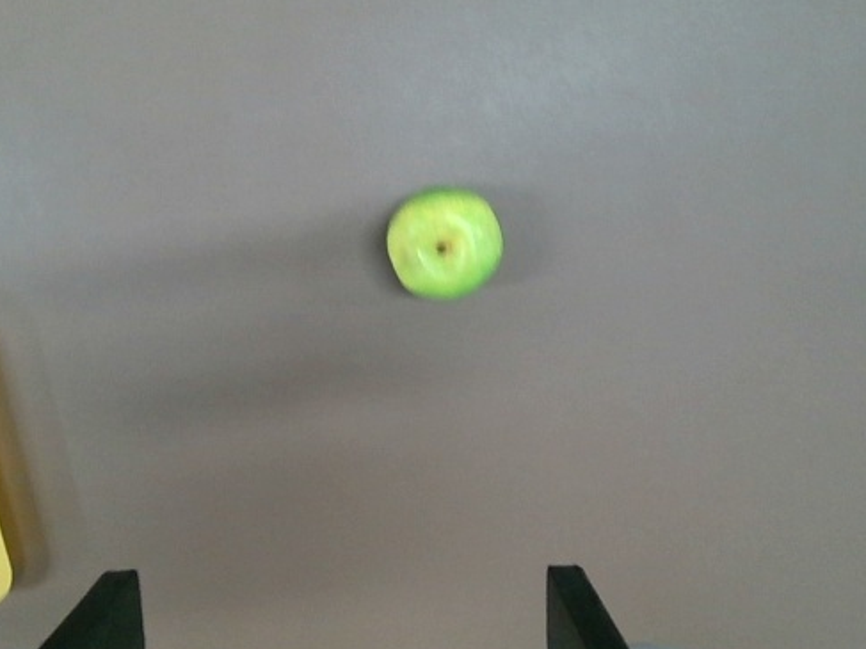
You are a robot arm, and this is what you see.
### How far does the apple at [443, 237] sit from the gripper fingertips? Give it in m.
0.333

